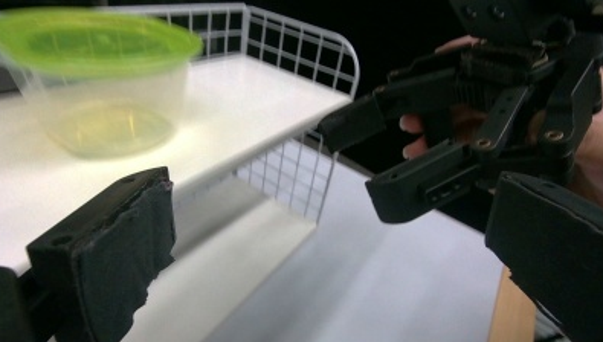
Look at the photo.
viewer distance to the tub @ (101, 80): 161 mm
the spot at (315, 255) z distance from camera: 424 mm
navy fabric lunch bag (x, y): No navy fabric lunch bag visible
